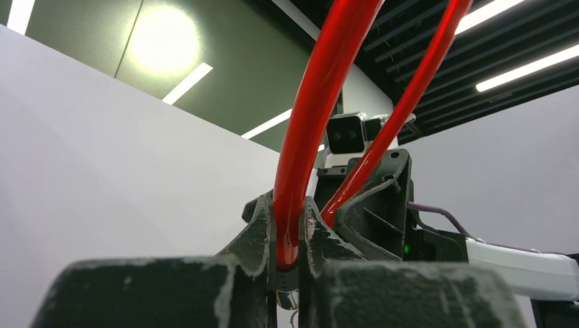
1. Measure pixel x=230, y=65 to pixel x=54, y=27, straight line. Use millimetres.
684 mm
2. I'd like to know the distance between pixel x=260, y=109 and pixel x=55, y=228. Use millimetres.
1055 mm
3. Is pixel x=98, y=169 nearer than 300 mm to the camera or not?
no
4. Say the depth of pixel x=399, y=167. Use millimetres.
239 mm
5. What's the as-the-crow-flies distance from pixel x=98, y=169 to pixel x=402, y=222? Use millimetres.
736 mm
6. Work out whether pixel x=54, y=27 or pixel x=260, y=109 is the more distant one.
pixel x=260, y=109
7. Of the two, pixel x=230, y=65 and pixel x=402, y=222, which is closest to the camera?
pixel x=402, y=222
8. From where this photo was taken, how far away is pixel x=55, y=228? Use millimetres.
618 mm
